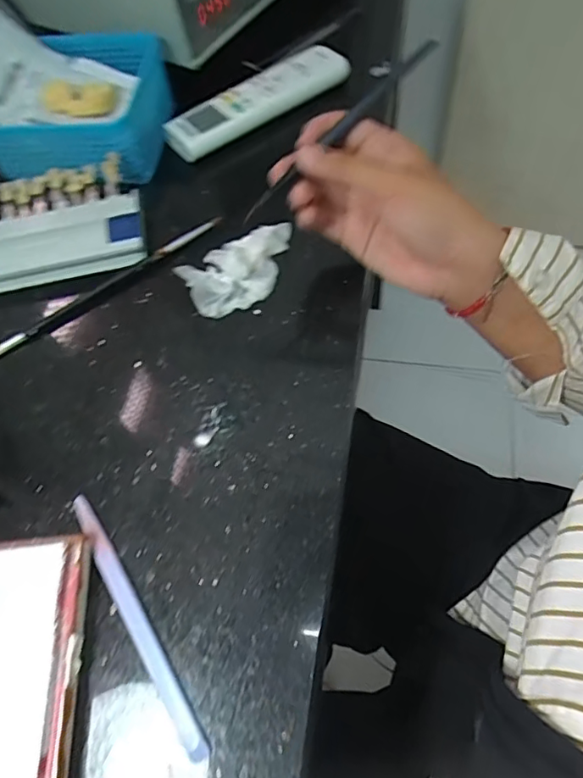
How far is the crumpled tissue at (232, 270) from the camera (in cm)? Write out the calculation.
Edges: (179, 277), (291, 223)
Real span across the view: about 8.4 cm
Apparent span = sqrt((291 - 179)^2 + (277 - 223)^2) = 124 px
Focal length: about 540 px
Depth = focal length * real span / apparent span = 540 * 8.4 / 124 = 36.6 cm
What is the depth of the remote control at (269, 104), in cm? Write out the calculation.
Edges: (170, 147), (342, 55)
Real span across the view: about 17.6 cm
Apparent span = sqrt((342 - 170)^2 + (147 - 55)^2) = 195 px
Depth = focal length * real span / apparent span = 540 * 17.6 / 195 = 48.7 cm
